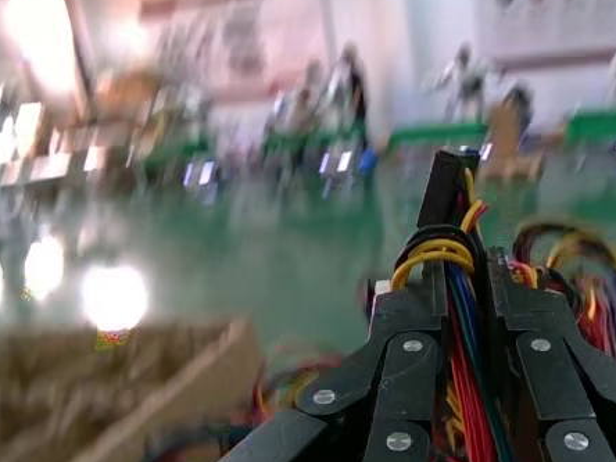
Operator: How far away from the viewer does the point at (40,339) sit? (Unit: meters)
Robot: about 0.611 meters
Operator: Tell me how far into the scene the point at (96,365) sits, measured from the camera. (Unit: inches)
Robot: about 21.4 inches
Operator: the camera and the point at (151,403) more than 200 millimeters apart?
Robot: yes
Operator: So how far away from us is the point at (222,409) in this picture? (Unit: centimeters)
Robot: about 47.8 centimeters
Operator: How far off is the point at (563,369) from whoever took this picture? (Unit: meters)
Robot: about 0.100 meters
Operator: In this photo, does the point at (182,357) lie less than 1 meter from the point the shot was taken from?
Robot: yes
